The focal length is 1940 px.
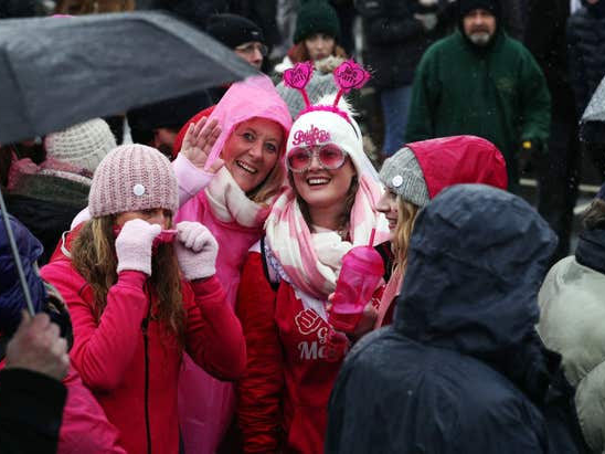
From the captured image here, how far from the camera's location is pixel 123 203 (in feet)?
22.4

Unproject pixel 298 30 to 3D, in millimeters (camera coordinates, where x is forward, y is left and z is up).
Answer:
(15240, 30, 1541)

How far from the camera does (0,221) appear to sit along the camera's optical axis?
5.76 metres

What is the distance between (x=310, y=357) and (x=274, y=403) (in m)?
0.33

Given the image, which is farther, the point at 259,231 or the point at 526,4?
the point at 526,4

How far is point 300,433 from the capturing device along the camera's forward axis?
25.6ft

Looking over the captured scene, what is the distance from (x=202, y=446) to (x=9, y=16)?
4.90 metres

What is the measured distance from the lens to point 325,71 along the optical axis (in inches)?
482

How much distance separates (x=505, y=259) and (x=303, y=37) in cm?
1020

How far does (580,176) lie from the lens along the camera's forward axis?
16.2 meters

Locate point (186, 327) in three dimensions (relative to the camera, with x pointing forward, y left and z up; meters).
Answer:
(7.14, 0.43, -0.37)

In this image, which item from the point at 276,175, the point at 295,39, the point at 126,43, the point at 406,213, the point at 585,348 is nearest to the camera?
the point at 126,43

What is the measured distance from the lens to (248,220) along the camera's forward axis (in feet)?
27.3

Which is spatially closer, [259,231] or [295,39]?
[259,231]

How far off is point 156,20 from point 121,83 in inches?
15.6

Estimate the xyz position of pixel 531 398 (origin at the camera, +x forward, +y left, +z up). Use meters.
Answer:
(5.29, -0.62, -0.47)

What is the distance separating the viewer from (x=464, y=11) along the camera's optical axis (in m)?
14.6

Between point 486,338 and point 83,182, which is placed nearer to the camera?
point 486,338

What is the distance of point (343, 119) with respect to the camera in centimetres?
831

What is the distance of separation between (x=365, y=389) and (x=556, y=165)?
425 inches

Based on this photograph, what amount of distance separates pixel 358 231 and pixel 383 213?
0.20 meters

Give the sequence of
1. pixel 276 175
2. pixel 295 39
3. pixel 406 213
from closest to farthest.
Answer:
pixel 406 213, pixel 276 175, pixel 295 39

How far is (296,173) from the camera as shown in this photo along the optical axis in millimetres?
8164
